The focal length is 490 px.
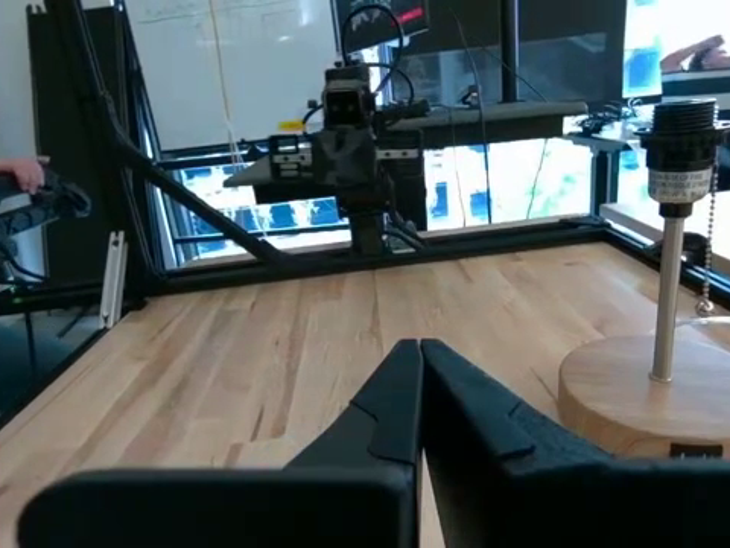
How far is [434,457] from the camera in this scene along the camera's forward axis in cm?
8.6

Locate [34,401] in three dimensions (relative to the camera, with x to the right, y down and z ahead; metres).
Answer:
(-0.335, 0.129, 0.501)

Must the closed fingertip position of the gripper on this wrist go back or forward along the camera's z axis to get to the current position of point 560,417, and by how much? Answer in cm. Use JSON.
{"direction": "forward", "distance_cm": 26.6}

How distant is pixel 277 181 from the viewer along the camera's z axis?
0.601 metres

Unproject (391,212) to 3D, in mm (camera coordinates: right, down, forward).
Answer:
(42, -96, 768)

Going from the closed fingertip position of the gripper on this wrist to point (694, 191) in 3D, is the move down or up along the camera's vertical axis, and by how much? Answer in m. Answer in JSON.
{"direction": "up", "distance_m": 0.070}

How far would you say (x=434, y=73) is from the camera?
2.838 meters

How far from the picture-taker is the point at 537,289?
2.019ft

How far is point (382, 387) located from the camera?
8.0cm

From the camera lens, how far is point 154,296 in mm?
768

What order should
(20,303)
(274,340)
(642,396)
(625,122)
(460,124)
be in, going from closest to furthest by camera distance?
1. (642,396)
2. (274,340)
3. (20,303)
4. (460,124)
5. (625,122)

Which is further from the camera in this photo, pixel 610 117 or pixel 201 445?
pixel 610 117

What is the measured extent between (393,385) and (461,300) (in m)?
0.544

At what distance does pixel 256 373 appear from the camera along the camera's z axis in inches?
19.81

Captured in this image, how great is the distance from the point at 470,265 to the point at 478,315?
0.174 meters

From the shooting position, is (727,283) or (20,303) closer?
(727,283)

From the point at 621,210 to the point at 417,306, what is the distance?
2.008 ft

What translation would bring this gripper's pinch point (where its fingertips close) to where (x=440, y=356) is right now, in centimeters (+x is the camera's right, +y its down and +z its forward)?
(0.2, -0.3, -1.6)

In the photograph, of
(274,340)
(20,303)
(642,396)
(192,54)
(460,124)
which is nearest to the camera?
(642,396)

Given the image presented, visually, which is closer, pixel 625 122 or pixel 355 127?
pixel 355 127

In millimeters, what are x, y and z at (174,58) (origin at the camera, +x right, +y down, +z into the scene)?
(-1044, -1178, 2709)

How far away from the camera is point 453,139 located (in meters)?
1.080

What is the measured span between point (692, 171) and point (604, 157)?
2410 mm

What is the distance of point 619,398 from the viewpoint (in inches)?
13.38

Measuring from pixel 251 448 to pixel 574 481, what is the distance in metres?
0.387

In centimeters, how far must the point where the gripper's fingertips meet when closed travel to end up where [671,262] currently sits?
29.1

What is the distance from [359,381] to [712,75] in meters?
2.267
